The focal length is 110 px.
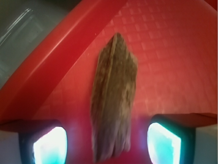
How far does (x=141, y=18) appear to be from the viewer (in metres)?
0.090

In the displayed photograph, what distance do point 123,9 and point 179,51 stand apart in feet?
0.189

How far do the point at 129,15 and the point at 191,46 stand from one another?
5.6 cm

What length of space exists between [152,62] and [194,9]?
7.3cm

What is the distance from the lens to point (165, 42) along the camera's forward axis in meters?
0.085

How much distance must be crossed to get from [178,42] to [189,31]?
0.016 meters

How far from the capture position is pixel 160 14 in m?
0.091

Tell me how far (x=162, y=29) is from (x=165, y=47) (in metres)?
0.016

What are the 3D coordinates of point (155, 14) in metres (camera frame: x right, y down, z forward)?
(0.044, -0.059, 0.091)

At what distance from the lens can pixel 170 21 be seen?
0.089 meters

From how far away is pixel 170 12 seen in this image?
0.091m

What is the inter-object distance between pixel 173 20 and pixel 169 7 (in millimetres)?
14

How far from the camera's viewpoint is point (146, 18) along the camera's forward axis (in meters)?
0.090

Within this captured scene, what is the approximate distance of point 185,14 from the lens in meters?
0.091

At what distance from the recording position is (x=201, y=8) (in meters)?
0.093

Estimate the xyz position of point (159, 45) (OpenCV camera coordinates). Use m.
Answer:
(0.044, -0.029, 0.085)

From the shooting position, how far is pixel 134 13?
0.300ft

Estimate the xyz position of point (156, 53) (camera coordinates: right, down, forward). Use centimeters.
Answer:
(4.0, -2.2, 8.3)
